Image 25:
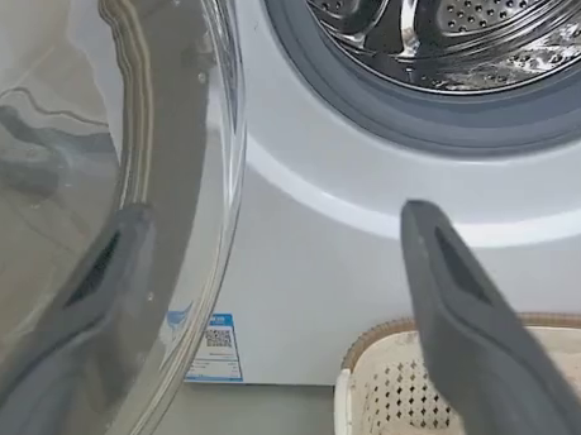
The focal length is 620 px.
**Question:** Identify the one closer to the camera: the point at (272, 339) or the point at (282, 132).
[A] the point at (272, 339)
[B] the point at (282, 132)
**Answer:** B

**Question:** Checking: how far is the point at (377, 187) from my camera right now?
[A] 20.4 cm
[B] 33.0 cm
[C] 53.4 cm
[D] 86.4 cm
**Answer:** C

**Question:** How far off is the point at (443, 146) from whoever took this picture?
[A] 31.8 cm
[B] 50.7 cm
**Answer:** B

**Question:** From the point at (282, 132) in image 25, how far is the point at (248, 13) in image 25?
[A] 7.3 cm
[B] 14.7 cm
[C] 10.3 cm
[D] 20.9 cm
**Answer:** C

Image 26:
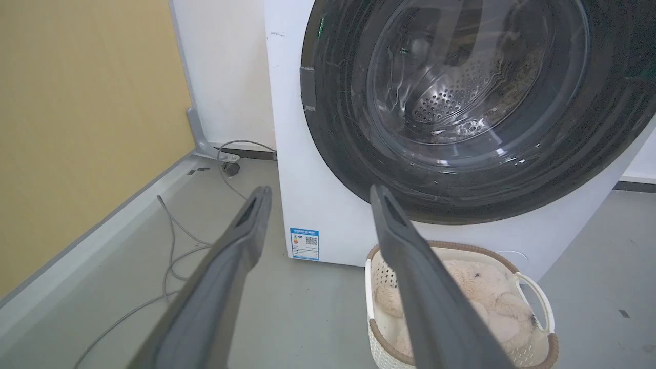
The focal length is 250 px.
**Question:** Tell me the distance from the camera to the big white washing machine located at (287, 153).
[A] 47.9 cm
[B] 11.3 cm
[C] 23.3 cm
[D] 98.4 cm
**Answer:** A

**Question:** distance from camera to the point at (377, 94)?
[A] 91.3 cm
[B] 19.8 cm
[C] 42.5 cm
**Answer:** C

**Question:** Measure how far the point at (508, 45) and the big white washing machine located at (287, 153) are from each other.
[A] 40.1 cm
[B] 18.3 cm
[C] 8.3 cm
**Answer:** A

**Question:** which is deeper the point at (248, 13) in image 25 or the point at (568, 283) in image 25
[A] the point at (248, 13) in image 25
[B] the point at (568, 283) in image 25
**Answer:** B

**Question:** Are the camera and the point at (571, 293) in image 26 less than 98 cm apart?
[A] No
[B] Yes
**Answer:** B

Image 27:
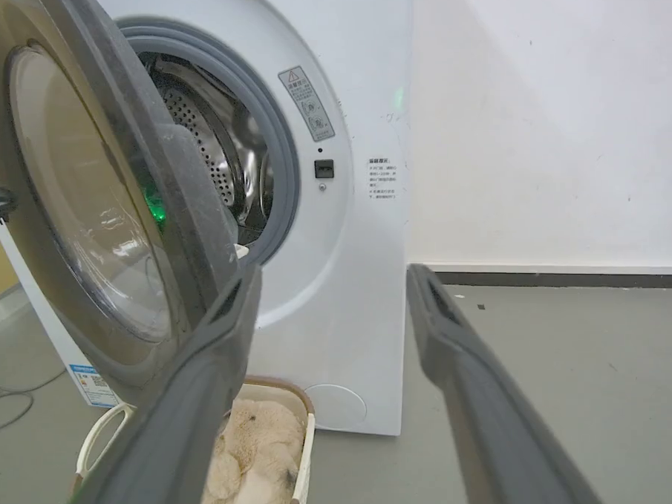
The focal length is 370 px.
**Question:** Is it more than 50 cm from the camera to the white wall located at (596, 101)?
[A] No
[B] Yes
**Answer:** B

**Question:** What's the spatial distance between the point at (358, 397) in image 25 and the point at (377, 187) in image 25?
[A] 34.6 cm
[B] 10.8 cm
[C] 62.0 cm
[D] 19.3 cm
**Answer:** D

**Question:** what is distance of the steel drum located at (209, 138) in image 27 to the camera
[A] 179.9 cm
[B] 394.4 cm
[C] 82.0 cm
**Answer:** C

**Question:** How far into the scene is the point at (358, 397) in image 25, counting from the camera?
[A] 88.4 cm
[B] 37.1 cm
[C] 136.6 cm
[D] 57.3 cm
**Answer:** D

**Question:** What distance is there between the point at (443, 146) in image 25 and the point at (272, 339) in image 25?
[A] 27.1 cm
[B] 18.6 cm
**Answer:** A

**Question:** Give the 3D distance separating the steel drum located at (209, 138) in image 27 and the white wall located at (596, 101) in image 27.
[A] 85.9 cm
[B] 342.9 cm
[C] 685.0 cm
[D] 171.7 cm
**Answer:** A

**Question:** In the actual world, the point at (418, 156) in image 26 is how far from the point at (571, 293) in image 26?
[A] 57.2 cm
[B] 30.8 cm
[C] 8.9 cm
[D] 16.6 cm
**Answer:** A

